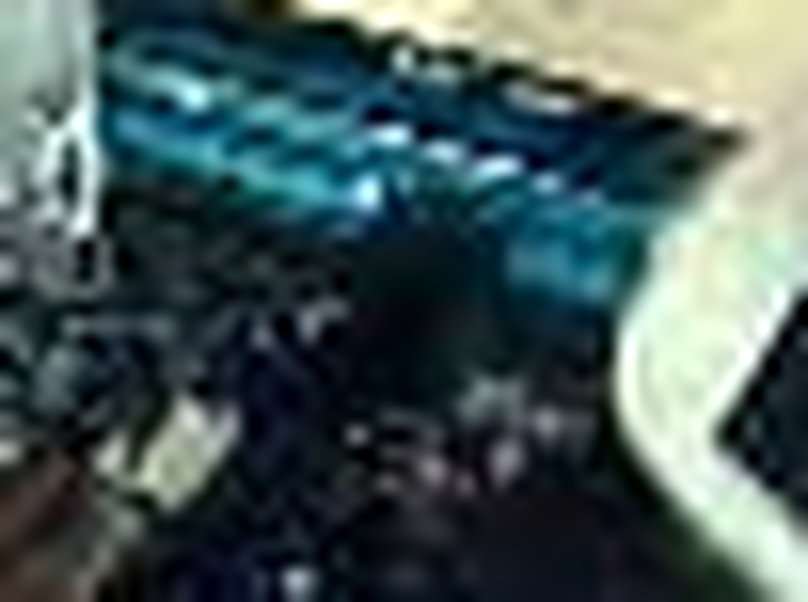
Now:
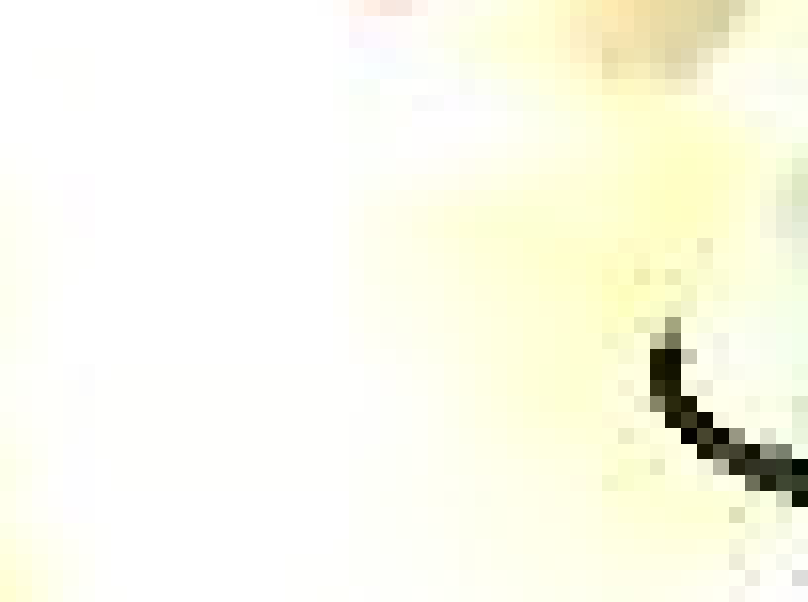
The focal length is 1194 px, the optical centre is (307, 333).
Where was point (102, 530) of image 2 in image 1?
out of view
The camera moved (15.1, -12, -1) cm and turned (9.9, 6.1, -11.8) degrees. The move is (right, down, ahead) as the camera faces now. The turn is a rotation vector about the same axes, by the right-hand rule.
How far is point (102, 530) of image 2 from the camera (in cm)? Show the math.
Same point in image 1: out of view, so can't triangulate
Depth ≈ 28.4 cm
